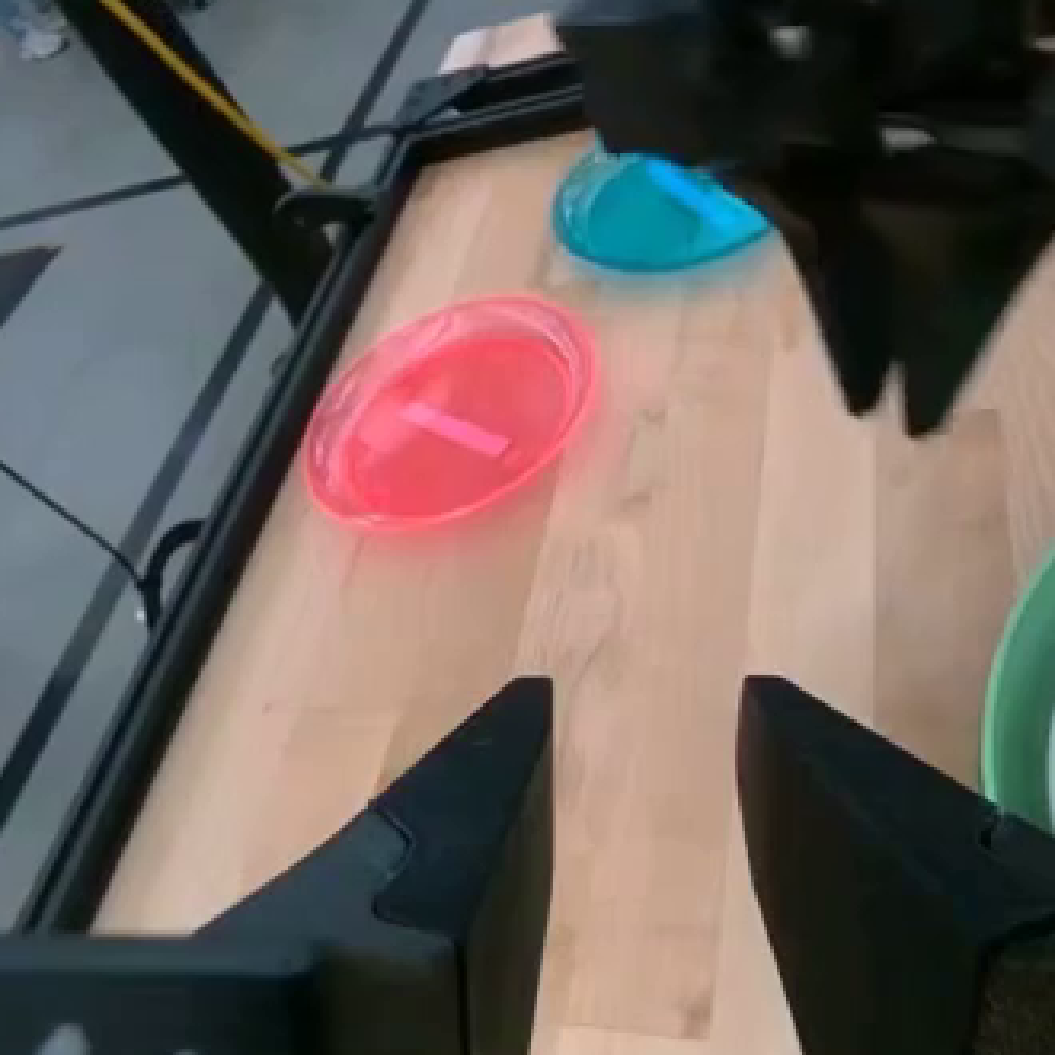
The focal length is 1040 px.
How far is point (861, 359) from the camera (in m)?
0.299
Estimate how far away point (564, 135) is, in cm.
69.7
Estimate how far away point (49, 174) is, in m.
3.929
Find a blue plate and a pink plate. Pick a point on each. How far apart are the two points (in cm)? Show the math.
Blue plate: at (647, 218), depth: about 60.2 cm
Pink plate: at (449, 417), depth: about 55.2 cm
Offset in the image plane: about 16.5 cm
Depth offset = 60.2 - 55.2 = 5.0 cm
Total distance = sqrt(offset in the image plane^2 + depth offset^2) = sqrt(16.5^2 + 5.0^2) = 17.2 cm
